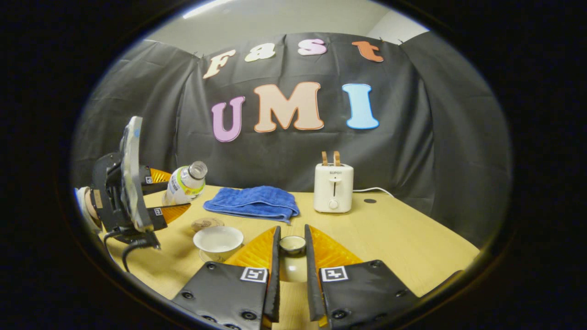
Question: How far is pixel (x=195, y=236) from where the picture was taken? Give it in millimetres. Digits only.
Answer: 179

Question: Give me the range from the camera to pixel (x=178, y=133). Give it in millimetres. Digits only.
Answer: 908

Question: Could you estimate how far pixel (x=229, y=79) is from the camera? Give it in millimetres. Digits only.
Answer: 824

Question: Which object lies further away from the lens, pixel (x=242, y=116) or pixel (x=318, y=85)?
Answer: pixel (x=242, y=116)

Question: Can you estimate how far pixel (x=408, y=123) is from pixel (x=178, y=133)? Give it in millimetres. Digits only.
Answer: 1574

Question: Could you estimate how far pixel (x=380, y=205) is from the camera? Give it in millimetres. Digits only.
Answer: 489

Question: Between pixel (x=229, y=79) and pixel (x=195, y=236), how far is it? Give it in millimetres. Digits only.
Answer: 1133

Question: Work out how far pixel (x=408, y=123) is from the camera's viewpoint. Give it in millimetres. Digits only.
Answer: 534

